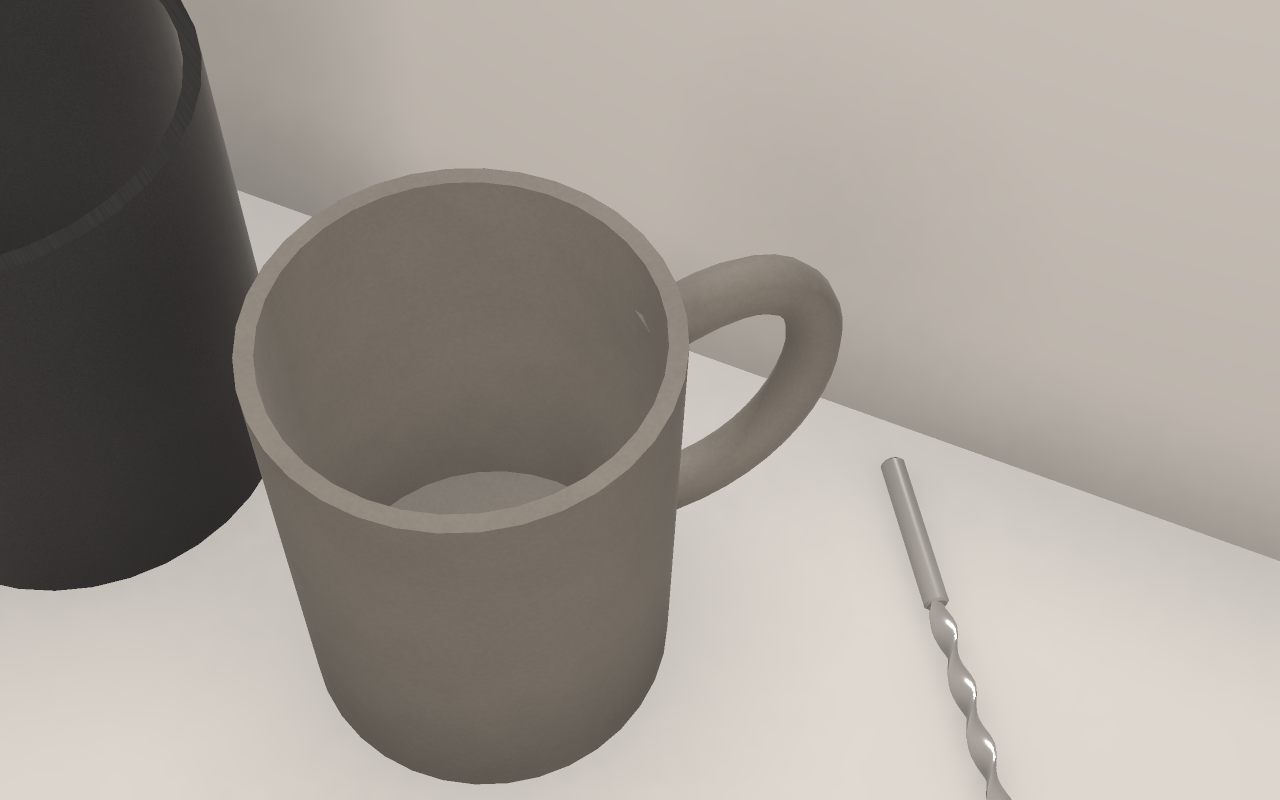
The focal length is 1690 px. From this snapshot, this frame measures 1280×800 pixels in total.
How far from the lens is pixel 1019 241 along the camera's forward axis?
29.4cm

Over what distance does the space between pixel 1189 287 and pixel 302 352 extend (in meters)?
0.148

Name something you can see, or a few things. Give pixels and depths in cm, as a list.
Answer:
- mug (488, 407): 31.8 cm

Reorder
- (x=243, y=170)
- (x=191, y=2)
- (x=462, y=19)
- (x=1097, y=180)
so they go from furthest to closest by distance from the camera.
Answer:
(x=243, y=170), (x=191, y=2), (x=462, y=19), (x=1097, y=180)

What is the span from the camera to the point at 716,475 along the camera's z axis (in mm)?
313

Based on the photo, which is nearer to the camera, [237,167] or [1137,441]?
[1137,441]

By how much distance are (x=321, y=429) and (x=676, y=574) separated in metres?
0.078

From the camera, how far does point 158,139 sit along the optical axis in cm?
32.6

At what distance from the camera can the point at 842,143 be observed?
293mm

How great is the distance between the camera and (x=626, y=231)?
26.1 cm

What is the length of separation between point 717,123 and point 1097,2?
76mm

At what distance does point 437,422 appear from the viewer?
0.318 metres

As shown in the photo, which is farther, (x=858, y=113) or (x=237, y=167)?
(x=237, y=167)

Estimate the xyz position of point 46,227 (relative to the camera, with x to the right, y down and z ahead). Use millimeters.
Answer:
(-124, -36, 353)

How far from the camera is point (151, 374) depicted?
0.941ft

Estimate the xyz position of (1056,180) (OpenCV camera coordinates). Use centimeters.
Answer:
(6.9, -3.6, 28.0)

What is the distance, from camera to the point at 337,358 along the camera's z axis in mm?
285

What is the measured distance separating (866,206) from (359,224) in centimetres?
9.3
